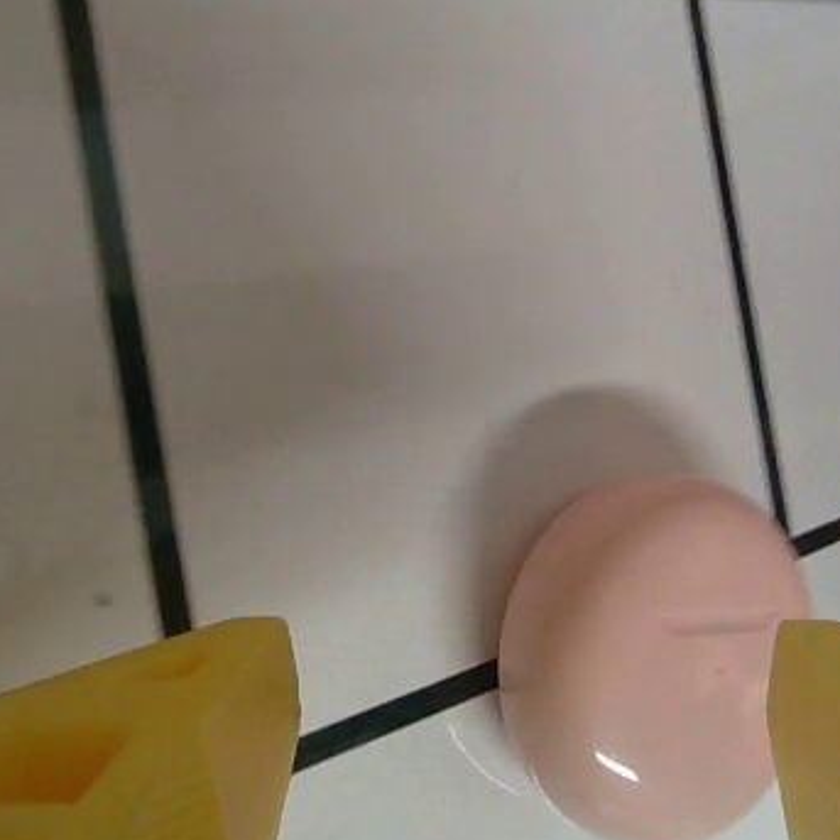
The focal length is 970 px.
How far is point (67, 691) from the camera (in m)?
0.074
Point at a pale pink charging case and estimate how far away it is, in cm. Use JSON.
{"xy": [652, 598], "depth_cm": 12.4}
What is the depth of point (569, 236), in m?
0.146
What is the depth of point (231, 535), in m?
0.114
